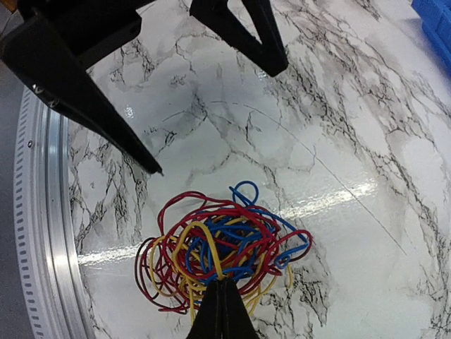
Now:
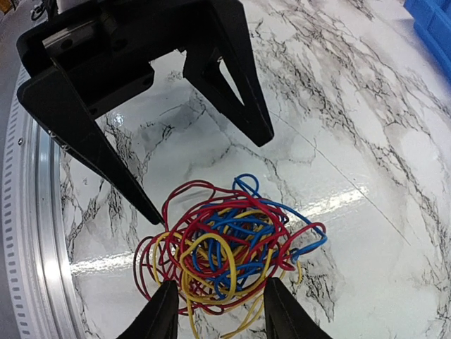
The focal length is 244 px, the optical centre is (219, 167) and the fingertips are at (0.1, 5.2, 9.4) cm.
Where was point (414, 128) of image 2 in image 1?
[418, 135]
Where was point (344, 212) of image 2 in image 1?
[341, 221]
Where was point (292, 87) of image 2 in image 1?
[293, 93]
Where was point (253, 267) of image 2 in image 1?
[241, 271]
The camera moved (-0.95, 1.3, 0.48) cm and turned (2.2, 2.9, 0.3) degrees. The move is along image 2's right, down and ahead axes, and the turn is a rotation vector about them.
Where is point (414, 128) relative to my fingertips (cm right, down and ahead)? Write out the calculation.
Match in image 1: (418, 135)
Lens distortion: too large to triangulate
Depth by eye ≈ 17.0 cm
Right of the camera ≈ 17.7 cm
Down from the camera ≈ -3.6 cm
From the fingertips = (right, down, depth) − fingertips = (17.7, -3.6, 17.0) − (0.1, 5.2, 9.4) = (17.6, -8.8, 7.6) cm
Between the fingers? no
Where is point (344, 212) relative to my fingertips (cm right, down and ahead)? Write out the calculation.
Match in image 1: (341, 221)
Lens distortion: large, but it mostly cancels out here
Without the rotation = (341, 221) rotated by (-2.2, -2.9, -0.3) degrees = (327, 229)
Disparity in x = 327 − 344 = -17 px
Pixels from centre = 327 − 219 = 108 px
Depth = (focal length × move right − pixels from centre × move ahead) ÷ disparity = (244 × (-0.95) − 108 × 0.48) ÷ (-17) = (-231.8 − 51.84) ÷ (-17) = -283.64 ÷ (-17) = 16.7 cm
Right of the camera ≈ 9.6 cm
Down from the camera ≈ 3.4 cm
From the fingertips = (right, down, depth) − fingertips = (9.6, 3.4, 16.7) − (0.1, 5.2, 9.4) = (9.5, -1.8, 7.3) cm
Between the fingers? no
